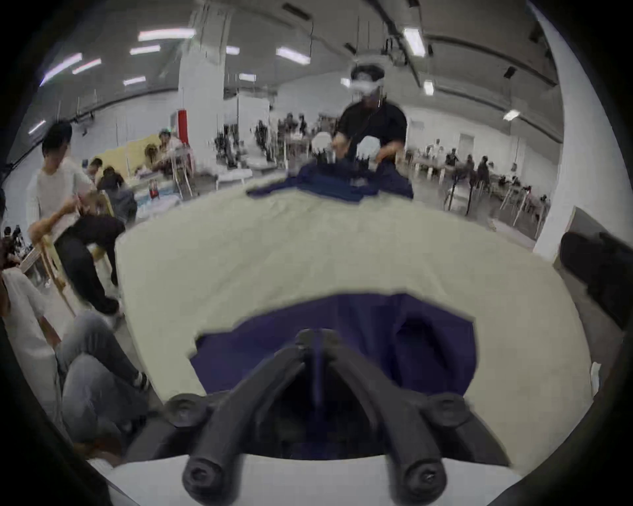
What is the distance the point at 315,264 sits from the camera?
400mm

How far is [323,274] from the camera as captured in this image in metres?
0.374

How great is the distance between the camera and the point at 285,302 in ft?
1.044

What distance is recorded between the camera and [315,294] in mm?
334

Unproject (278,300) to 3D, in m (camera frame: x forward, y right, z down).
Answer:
(0.319, -0.067, 0.082)

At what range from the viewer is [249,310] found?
298 mm

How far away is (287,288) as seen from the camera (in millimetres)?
342

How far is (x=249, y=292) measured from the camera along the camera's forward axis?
1.085 ft

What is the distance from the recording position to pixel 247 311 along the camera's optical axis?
296 mm

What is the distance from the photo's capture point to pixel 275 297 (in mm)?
323
